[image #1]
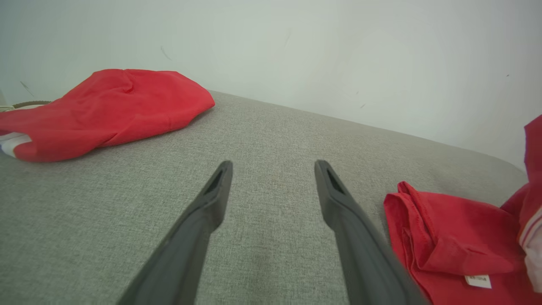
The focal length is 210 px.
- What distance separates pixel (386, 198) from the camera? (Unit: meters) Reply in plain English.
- Depth: 0.211 meters.
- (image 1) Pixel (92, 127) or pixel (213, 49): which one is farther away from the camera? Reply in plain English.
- That's pixel (213, 49).
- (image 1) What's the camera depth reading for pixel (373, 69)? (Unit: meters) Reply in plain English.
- 0.540 meters from the camera.
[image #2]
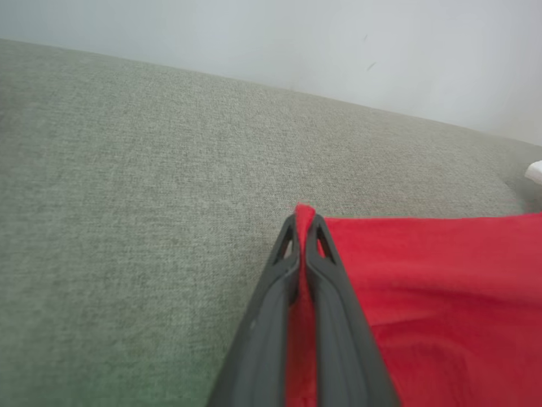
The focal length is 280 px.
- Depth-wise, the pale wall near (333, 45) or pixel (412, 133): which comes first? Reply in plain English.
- Should be pixel (412, 133).
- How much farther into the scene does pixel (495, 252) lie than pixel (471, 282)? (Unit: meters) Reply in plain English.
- 0.025 meters, approximately.
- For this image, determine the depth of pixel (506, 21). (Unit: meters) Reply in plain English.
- Pixel (506, 21) sits about 0.393 meters away.
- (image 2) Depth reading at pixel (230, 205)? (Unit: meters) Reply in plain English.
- It's about 0.143 meters away.
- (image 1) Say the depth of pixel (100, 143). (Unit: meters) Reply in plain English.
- 0.200 meters.
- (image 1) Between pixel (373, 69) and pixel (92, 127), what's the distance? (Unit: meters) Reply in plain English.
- approx 0.592 meters
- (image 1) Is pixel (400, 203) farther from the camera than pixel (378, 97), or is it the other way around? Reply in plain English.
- Pixel (378, 97), it's more distant.
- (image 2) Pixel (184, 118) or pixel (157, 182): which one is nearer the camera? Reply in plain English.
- It's pixel (157, 182).
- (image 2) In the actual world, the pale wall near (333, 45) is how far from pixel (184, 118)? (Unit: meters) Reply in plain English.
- Around 0.307 meters.
